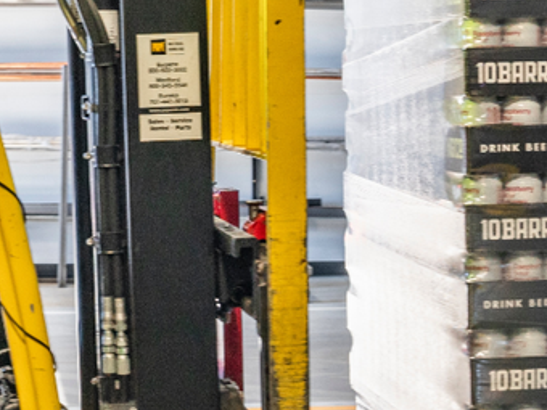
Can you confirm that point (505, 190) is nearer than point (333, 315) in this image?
Yes

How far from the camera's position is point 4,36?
1282 cm

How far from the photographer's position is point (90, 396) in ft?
10.9

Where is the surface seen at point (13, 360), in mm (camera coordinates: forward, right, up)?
(3006, -471, -283)

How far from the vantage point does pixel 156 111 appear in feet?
10.6

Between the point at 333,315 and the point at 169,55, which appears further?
the point at 333,315

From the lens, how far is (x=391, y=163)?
3476 mm

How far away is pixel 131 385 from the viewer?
130 inches

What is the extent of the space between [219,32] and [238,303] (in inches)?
22.4

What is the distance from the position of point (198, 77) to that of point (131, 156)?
0.20 meters

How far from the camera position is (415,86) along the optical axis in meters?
3.31

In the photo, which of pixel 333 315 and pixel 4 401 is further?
pixel 333 315

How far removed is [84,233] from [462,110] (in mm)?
845

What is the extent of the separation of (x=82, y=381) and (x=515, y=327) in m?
0.86

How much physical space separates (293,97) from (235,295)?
18.7 inches

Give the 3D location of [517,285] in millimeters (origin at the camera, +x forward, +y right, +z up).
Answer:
(3159, 442, -149)

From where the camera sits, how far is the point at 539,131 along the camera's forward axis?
313 cm

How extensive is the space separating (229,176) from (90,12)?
407 inches

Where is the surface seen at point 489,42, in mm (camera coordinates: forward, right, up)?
(3098, 382, 290)

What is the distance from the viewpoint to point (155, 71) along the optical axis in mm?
3221

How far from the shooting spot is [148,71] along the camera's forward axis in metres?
3.22
